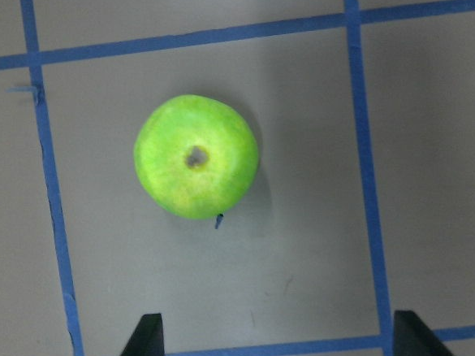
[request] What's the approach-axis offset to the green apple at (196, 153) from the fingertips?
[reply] About 6.5 centimeters
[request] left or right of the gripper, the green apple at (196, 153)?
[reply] Left
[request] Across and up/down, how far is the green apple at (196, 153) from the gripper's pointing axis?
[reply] Left by 4.2 centimeters / up by 6.9 centimeters
